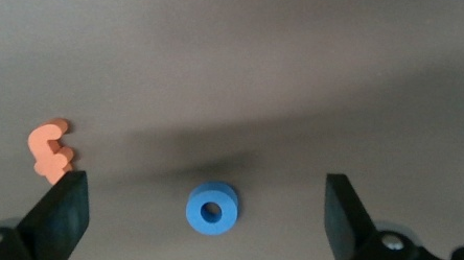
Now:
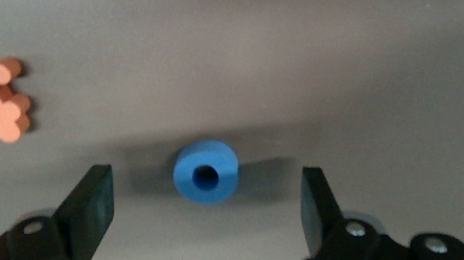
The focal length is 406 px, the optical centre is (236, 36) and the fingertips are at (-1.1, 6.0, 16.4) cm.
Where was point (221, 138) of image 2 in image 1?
[225, 178]
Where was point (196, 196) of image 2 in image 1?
[204, 227]
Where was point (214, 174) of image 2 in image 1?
[218, 209]
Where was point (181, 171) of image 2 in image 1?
[192, 207]
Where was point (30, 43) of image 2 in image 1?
[76, 107]
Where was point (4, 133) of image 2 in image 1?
[53, 178]
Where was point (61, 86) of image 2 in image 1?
[98, 139]
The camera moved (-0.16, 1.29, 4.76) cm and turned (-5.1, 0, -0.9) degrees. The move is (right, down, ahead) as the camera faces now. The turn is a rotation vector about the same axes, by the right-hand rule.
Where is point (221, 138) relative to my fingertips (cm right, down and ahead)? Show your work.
Match in image 1: (225, 178)
Lens distortion: small
With the camera's turn undone = (225, 178) rotated by (5.1, 0, 0.9) degrees = (223, 138)
Shift in x = 223 - 221 = 2 px, too small to triangulate
Depth: about 15.8 cm
Right of the camera = (x - centre x) * depth / focal length = (221 - 236) * 15.8 / 406 = -0.6 cm
Down from the camera = (y - centre y) * depth / focal length = (138 - 36) * 15.8 / 406 = 4.0 cm
Offset = (right, down, depth) - fingertips = (-0.6, 4.0, 15.8) - (-1.1, 6.0, 16.4) = (0.5, -2.0, -0.6) cm
Between the fingers? no
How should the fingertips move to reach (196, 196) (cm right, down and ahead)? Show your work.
Match in image 1: (204, 227)
Lens distortion: small
With the camera's turn undone = (204, 227) rotated by (5.1, 0, 0.9) degrees = (203, 184)
Shift in y = 184 - 196 = -12 px
Pixels from centre = 184 - 36 = 148 px
Depth = (focal length * move down - pixels from centre * move ahead) / shift = (406 * 1.29 - 148 * 4.76) / (-12) = (523.74 - 704.48) / (-12) = -180.74 / (-12) = 15.1 cm
Right of the camera = (x - centre x) * depth / focal length = (196 - 236) * 15.1 / 406 = -1.5 cm
Down from the camera = (y - centre y) * depth / focal length = (196 - 36) * 15.1 / 406 = 6.0 cm
Offset = (right, down, depth) - fingertips = (-1.5, 6.0, 15.1) - (-1.1, 6.0, 16.4) = (-0.4, 0.0, -1.3) cm
Between the fingers? yes
